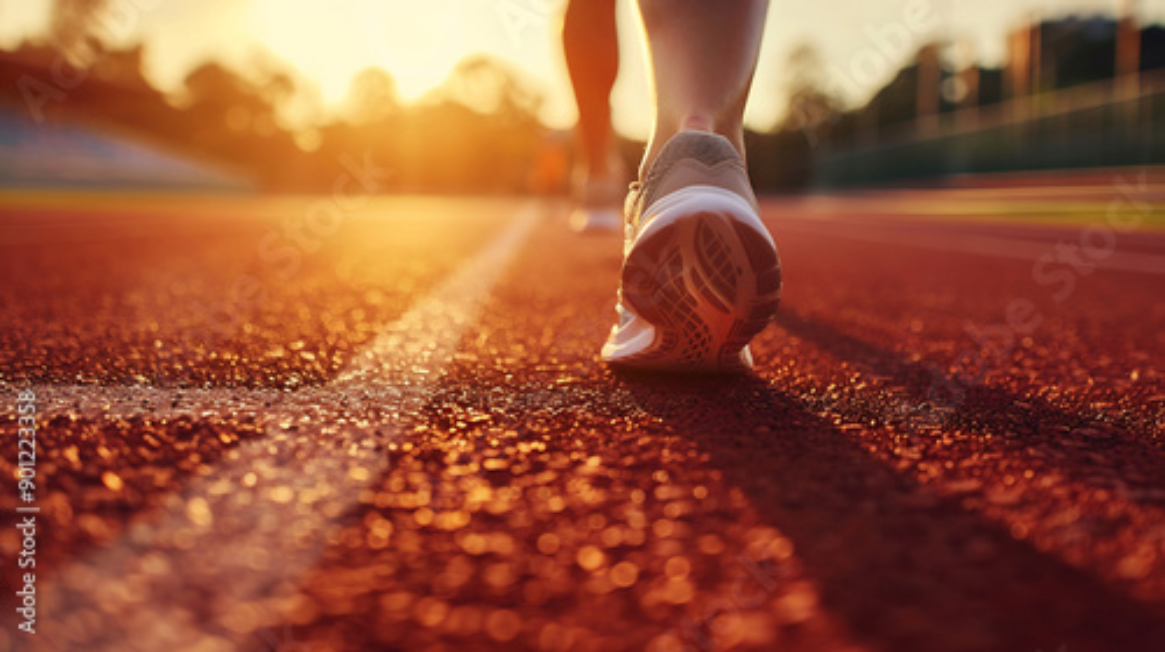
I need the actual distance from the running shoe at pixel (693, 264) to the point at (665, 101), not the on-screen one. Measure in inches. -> Just about 7.1 in.
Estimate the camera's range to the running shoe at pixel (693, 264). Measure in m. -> About 0.968 m from the camera.
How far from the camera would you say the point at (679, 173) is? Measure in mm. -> Its depth is about 1013 mm.
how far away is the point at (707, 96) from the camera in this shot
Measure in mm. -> About 1078 mm from the camera.
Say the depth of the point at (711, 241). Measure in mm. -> Around 960 mm.
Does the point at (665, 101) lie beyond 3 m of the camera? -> No.
